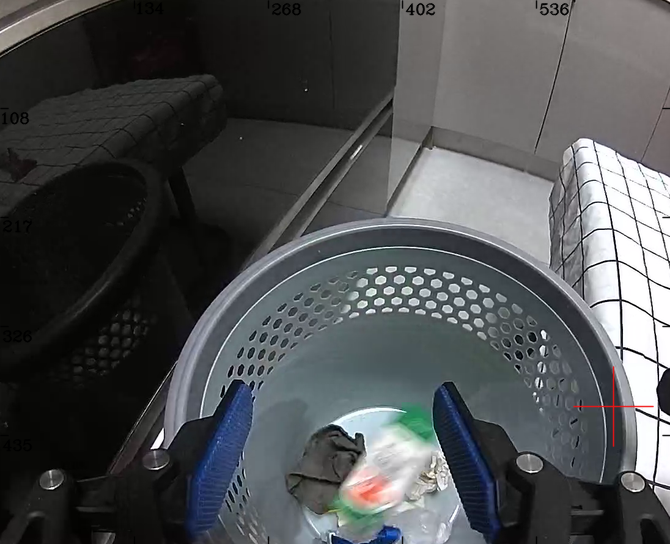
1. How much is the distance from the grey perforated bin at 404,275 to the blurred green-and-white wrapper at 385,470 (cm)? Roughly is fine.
~19 centimeters
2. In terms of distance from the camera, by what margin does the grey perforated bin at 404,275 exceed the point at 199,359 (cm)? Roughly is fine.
~9 centimeters
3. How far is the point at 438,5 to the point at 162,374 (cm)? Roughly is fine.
~99 centimeters
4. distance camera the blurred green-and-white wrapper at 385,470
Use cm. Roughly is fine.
~32 centimeters
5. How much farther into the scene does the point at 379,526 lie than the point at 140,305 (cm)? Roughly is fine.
~5 centimeters
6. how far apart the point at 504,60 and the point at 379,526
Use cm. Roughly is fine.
~113 centimeters
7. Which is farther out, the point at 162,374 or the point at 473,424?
the point at 162,374
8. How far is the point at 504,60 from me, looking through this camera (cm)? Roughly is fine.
~88 centimeters
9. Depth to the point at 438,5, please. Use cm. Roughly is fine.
~75 centimeters
